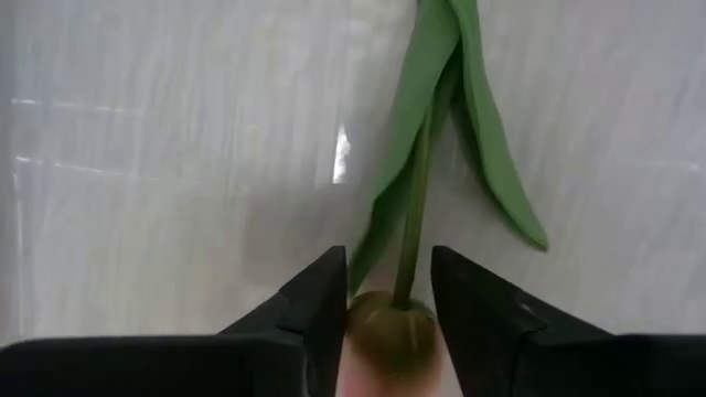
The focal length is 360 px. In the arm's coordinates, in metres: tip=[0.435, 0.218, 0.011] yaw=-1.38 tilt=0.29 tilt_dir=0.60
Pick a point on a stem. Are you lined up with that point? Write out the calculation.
Stem: pixel (414, 210)
Going straight down, the gripper lands at: (390, 259)
Gap right in the picture ≈ 0.007 m
Gap up in the picture ≈ 0.017 m
Picture right, in the arm's axes = (cos(yaw), sin(yaw)) = (cos(-1.38), sin(-1.38)) = (0.190, -0.982)
Picture up, in the arm's axes = (-sin(yaw), cos(yaw)) = (0.982, 0.190)
Move = gap right × picture right + gap up × picture up = 0.007 × (0.190, -0.982) + 0.017 × (0.982, 0.190) = (0.018, -0.004) m
Goal = tip + move = (0.435, 0.218) + (0.018, -0.004) = (0.453, 0.214) m
Length of the move = √(0.018² + (-0.004)²) = 0.018 m
Lined up (within 0.02 m)? 0.018 < 0.02, so yes
